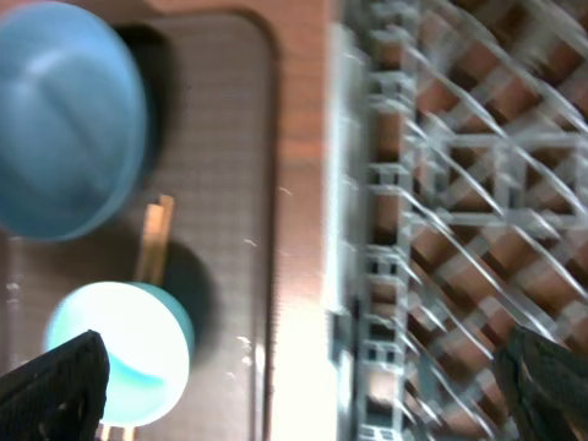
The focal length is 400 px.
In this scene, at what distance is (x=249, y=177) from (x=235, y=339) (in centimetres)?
14.3

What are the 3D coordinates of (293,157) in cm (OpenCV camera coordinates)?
(0.0, -5.2, 33.0)

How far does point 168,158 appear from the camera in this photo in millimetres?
358

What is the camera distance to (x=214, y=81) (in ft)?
1.123

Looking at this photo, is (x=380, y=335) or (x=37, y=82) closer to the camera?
(x=380, y=335)

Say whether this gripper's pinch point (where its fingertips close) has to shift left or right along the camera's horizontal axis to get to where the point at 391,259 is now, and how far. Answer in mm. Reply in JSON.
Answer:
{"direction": "right", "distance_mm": 73}

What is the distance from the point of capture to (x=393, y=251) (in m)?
0.297

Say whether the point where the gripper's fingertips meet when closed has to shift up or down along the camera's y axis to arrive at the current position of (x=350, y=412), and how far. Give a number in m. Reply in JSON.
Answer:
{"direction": "down", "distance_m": 0.109}

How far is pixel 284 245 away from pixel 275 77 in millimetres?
140

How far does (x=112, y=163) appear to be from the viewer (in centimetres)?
37.2

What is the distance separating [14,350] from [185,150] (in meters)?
0.291

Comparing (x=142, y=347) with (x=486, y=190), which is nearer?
(x=486, y=190)

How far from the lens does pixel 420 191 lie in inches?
11.56

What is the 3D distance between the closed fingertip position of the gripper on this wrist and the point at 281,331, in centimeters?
25.3

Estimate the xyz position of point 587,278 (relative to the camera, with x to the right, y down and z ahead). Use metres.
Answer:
(0.204, 0.040, 0.272)

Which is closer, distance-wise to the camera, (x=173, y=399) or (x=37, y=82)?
(x=173, y=399)

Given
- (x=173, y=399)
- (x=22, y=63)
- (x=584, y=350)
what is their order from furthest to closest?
1. (x=22, y=63)
2. (x=173, y=399)
3. (x=584, y=350)

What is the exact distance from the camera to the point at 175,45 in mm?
351

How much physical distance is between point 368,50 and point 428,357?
0.231 meters

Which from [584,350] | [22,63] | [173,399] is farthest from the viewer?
[22,63]

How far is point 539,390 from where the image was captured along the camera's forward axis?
7.4 centimetres

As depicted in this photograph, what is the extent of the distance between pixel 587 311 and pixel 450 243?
0.102 metres

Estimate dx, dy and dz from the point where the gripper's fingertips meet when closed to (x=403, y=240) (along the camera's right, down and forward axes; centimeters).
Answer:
(8.1, -1.9, 20.2)

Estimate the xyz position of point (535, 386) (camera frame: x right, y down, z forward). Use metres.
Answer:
(0.047, 0.032, 0.076)

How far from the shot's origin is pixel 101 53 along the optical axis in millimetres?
348

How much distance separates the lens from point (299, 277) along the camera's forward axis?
13.14 inches

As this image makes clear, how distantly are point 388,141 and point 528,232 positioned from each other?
11.8 centimetres
